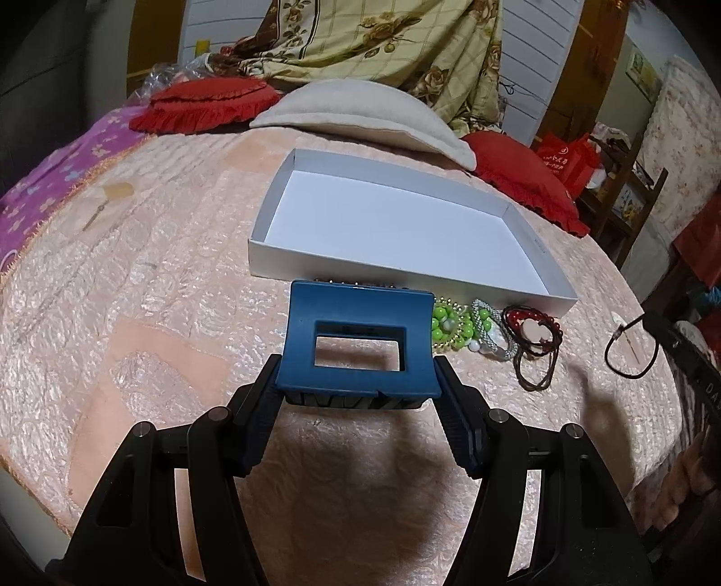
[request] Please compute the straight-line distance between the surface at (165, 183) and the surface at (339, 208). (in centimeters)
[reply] Approximately 21.0 centimeters
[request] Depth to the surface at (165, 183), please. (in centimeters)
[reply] Approximately 24.5 centimeters
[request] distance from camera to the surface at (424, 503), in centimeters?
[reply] Approximately 11.8 centimeters
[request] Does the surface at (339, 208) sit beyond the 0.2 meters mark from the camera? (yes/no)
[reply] Yes
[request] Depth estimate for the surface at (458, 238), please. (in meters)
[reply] Approximately 0.306 meters
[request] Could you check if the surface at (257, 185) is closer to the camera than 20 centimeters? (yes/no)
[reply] No
